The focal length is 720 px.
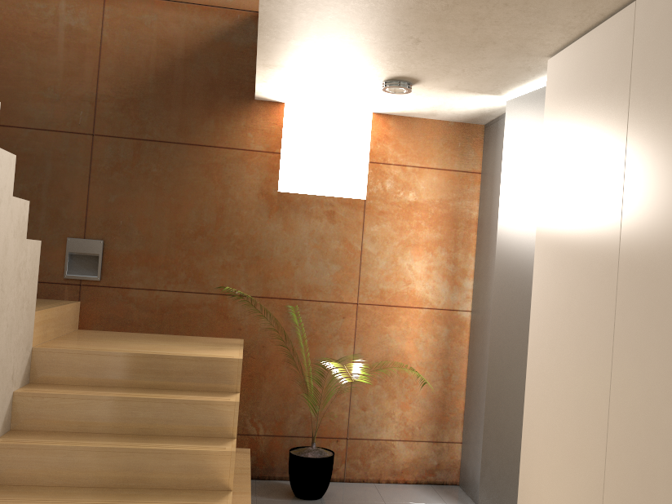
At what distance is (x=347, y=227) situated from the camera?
493cm

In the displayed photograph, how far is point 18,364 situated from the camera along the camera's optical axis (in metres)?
3.51

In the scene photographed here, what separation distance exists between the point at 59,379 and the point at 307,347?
5.48 ft

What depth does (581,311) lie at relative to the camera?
2887 mm

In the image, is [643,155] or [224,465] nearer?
[643,155]

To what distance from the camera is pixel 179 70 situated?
4808 millimetres

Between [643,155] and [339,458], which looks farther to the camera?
[339,458]

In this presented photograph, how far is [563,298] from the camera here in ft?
10.0

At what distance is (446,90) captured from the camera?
4.21 m

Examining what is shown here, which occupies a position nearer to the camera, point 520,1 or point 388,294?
point 520,1

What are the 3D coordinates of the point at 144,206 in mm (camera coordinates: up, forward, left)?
(295, 4770, 1244)

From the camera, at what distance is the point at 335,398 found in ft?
16.1

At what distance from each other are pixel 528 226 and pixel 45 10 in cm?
333

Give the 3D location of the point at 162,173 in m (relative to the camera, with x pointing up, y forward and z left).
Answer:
(0.51, 4.79, 1.13)

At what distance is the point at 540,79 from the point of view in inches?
151

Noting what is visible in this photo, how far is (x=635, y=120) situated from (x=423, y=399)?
2860 millimetres

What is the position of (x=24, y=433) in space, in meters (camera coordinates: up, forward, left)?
(-0.84, 3.41, 1.44)

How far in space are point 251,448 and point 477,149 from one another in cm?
256

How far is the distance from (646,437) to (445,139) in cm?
302

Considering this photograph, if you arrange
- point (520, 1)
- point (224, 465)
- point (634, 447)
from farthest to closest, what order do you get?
1. point (224, 465)
2. point (520, 1)
3. point (634, 447)

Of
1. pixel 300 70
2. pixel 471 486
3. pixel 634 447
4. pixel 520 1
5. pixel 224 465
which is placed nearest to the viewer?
pixel 634 447

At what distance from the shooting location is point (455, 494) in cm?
478

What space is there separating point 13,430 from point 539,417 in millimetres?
2441
